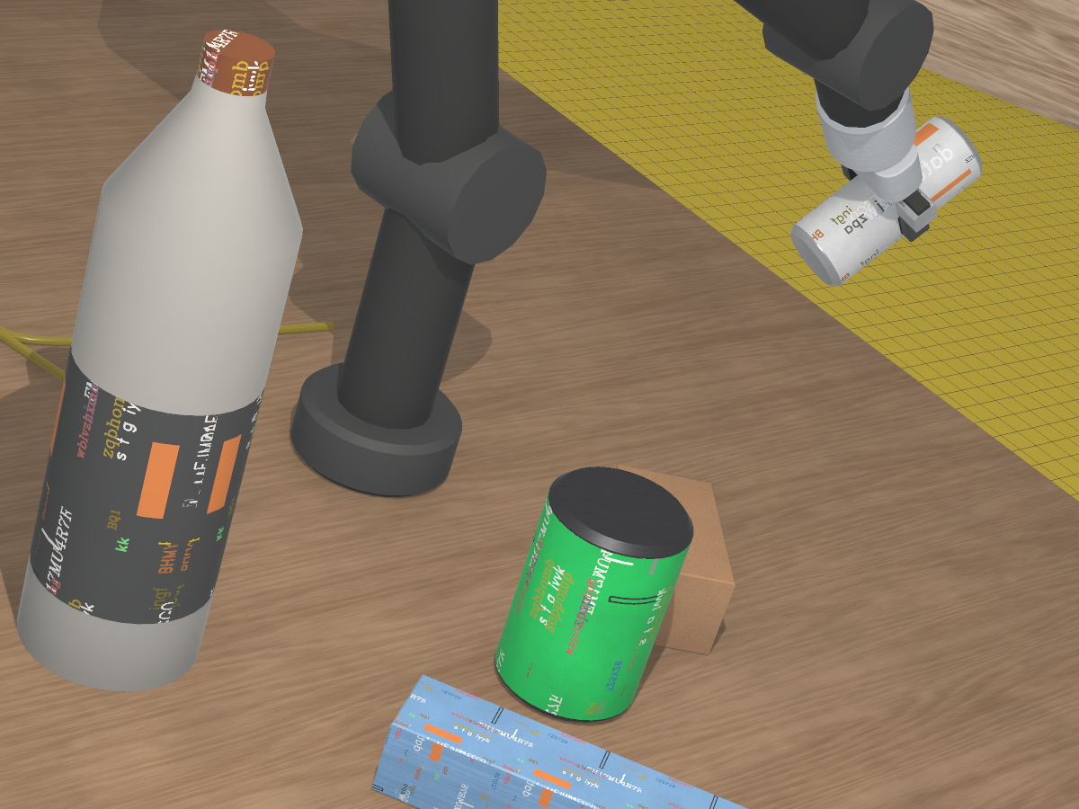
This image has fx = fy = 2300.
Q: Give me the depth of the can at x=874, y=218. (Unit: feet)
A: 5 ft
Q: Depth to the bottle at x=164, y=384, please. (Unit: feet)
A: 3 ft
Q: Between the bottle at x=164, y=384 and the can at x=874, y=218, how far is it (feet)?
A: 2 ft
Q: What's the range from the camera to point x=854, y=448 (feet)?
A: 5 ft
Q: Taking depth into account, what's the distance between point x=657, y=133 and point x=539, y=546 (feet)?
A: 8 ft
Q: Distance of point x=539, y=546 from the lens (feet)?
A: 4 ft
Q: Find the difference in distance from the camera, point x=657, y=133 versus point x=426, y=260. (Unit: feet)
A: 8 ft
